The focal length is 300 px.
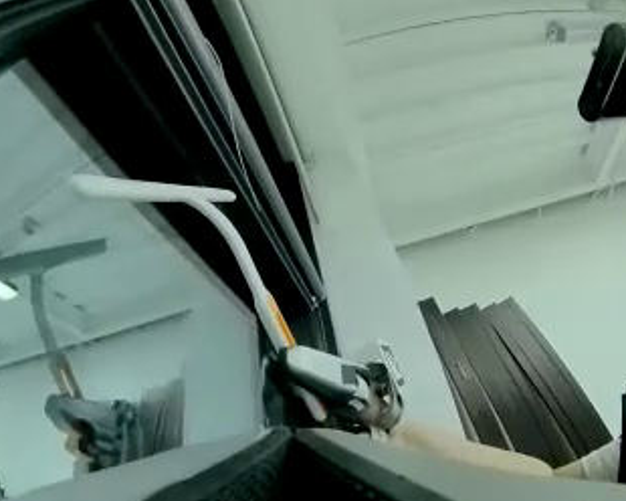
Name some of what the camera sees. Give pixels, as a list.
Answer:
- squeegee (223,231)

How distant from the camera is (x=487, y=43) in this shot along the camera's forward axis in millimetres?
1355

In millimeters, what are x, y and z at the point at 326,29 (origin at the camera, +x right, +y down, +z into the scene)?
(69, -965, 1195)

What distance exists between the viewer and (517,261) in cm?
156.3

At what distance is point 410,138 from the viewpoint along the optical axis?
5.726 feet

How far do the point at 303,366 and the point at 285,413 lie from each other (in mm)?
58

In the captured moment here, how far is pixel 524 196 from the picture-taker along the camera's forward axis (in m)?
1.881

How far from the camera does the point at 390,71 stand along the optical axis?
1.440m

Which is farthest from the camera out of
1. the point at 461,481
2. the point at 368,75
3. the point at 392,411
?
the point at 368,75

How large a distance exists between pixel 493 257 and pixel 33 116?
195.0 cm

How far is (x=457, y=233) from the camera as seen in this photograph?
1.793 m

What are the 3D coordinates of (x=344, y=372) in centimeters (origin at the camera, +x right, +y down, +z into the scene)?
(2.8, 10.4, 24.6)

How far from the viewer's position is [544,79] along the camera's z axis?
1.518 metres

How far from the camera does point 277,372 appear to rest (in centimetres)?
22.8

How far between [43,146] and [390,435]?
654 millimetres

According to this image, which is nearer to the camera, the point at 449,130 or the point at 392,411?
the point at 392,411

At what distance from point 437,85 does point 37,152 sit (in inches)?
68.80

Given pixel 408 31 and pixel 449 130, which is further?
pixel 449 130
